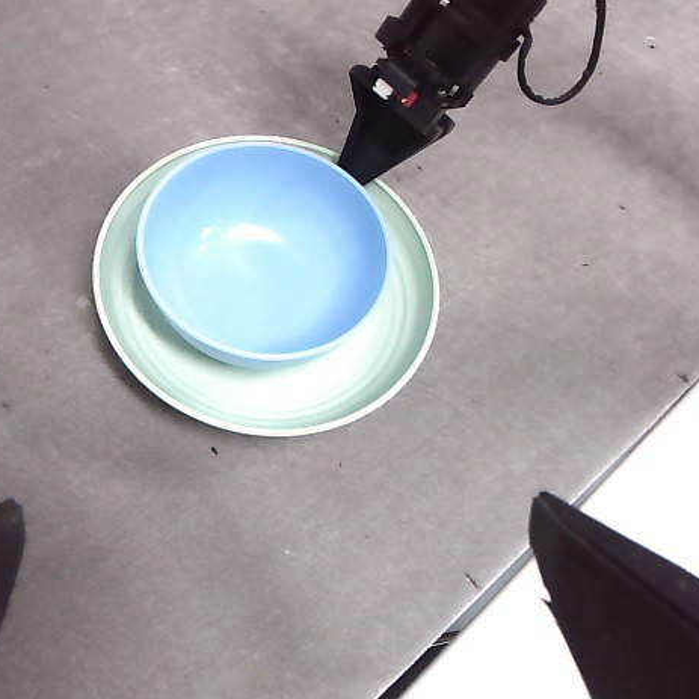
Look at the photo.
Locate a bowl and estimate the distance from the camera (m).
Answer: [261, 252], 0.461 m
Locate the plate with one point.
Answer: [390, 343]
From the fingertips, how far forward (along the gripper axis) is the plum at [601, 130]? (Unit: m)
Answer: no plum in this image
